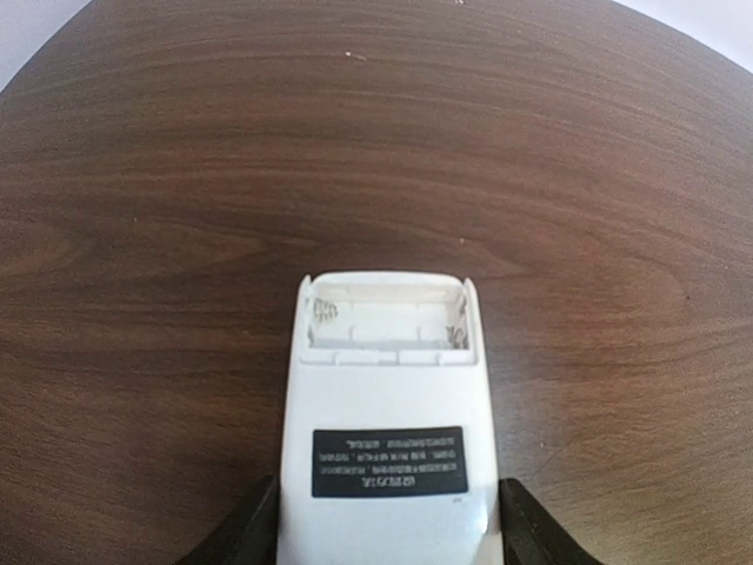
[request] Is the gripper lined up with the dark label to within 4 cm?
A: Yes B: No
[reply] A
